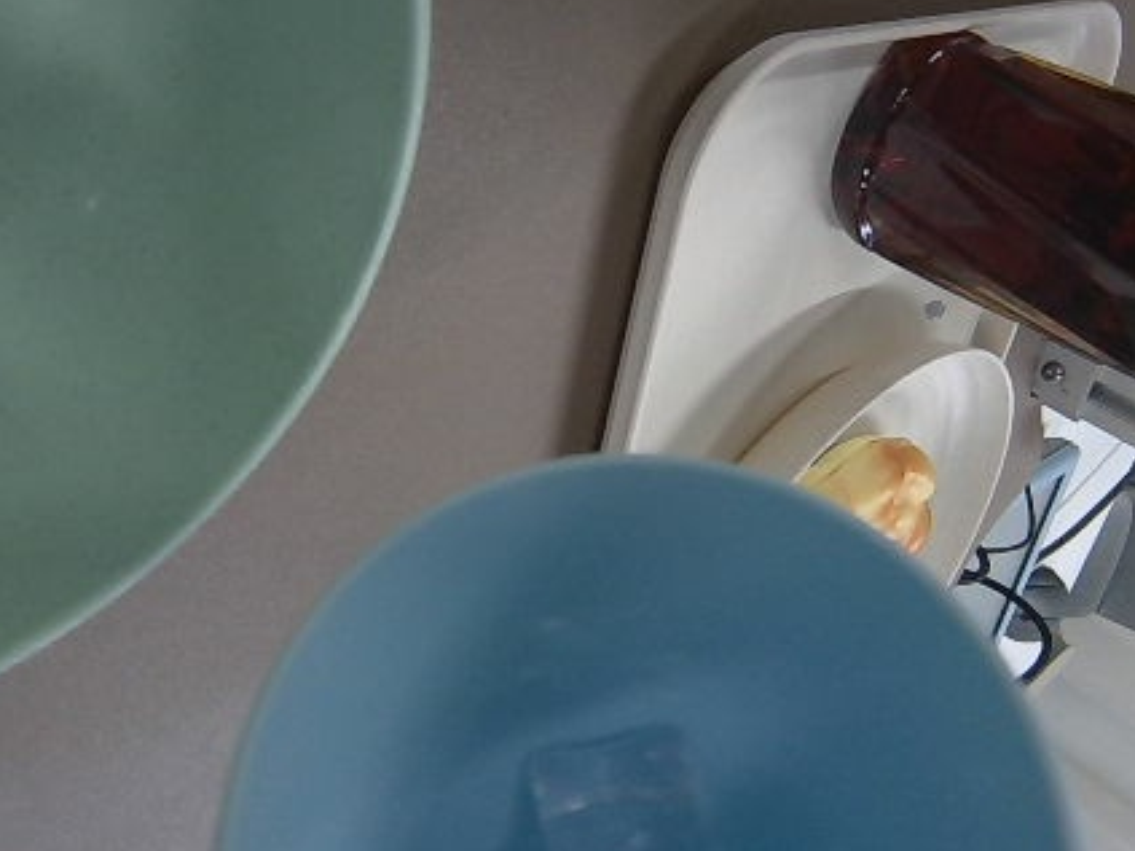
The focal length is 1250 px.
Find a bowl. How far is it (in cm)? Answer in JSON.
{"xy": [594, 597], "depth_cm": 15.7}
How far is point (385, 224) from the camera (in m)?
0.15
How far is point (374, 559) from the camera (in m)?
0.14
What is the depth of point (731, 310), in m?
0.34
